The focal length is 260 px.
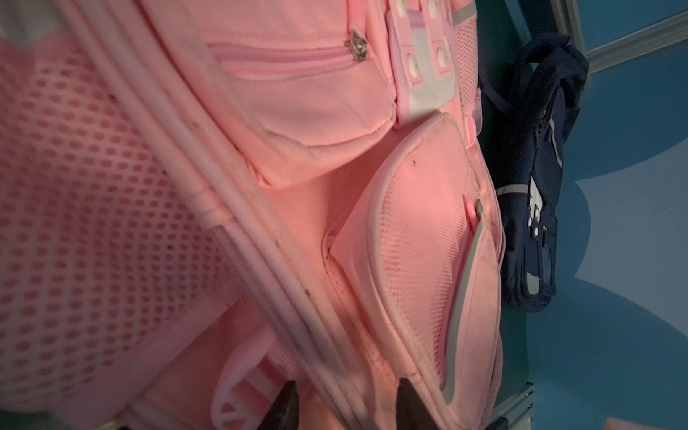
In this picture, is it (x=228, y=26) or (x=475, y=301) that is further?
(x=475, y=301)

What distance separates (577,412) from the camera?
484 mm

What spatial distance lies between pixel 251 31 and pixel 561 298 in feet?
2.296

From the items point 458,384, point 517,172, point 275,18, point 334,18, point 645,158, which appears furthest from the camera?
point 645,158

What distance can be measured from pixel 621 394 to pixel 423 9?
696 mm

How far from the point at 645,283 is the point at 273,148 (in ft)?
2.334

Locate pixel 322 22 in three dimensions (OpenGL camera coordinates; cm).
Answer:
(-0.9, 7.4, -10.9)

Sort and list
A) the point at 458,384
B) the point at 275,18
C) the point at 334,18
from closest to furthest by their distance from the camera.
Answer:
1. the point at 275,18
2. the point at 334,18
3. the point at 458,384

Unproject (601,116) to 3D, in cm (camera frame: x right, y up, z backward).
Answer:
(55.1, 19.6, -54.3)

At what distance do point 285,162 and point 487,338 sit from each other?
0.184 m

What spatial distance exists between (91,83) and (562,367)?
75.7 cm

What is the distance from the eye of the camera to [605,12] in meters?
0.486

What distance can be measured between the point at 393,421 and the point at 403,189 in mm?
95

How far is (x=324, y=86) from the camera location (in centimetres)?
10.5

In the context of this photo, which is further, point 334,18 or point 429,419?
point 334,18

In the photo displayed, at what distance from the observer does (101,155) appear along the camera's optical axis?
7.5 cm

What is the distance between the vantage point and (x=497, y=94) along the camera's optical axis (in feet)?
1.377

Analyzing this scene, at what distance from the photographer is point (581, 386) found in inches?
19.13

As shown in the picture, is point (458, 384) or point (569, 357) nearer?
point (458, 384)

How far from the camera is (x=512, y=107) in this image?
0.407 metres

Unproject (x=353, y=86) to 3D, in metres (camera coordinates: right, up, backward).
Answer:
(0.004, 0.055, -0.119)

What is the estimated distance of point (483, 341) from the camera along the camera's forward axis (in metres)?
0.172

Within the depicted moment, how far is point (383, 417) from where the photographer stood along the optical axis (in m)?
0.098
